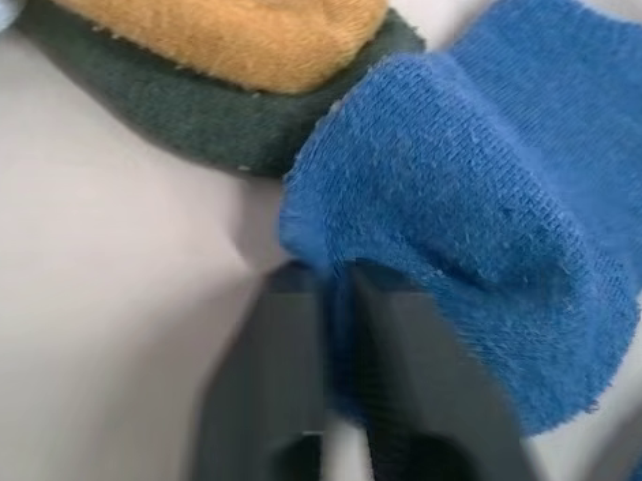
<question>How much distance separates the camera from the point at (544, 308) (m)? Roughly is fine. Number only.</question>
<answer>0.10</answer>
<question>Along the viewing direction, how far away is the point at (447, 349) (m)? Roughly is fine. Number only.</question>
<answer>0.07</answer>
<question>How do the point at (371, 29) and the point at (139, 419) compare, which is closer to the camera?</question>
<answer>point at (139, 419)</answer>
